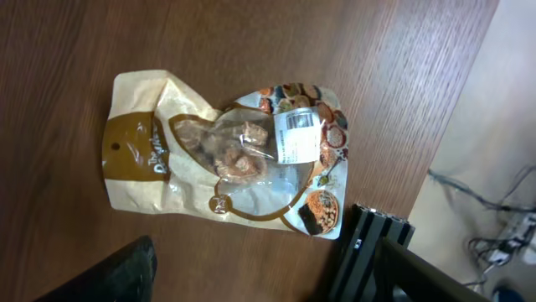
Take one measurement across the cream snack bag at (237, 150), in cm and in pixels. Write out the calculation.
Actual span ≈ 21.7 cm
Edge pixels: (104, 132), (347, 165)
Apparent span = sqrt((347 - 104)^2 + (165 - 132)^2) = 245 px
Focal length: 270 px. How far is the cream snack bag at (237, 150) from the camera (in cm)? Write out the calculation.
Distance = focal length * actual span / apparent span = 270 * 21.7 / 245 = 23.9 cm
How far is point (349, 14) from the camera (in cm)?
26.7
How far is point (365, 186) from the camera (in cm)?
29.0
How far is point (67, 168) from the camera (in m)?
0.286
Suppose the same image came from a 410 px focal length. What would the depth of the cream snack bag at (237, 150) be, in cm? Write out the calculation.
Distance = focal length * actual span / apparent span = 410 * 21.7 / 245 = 36.3 cm
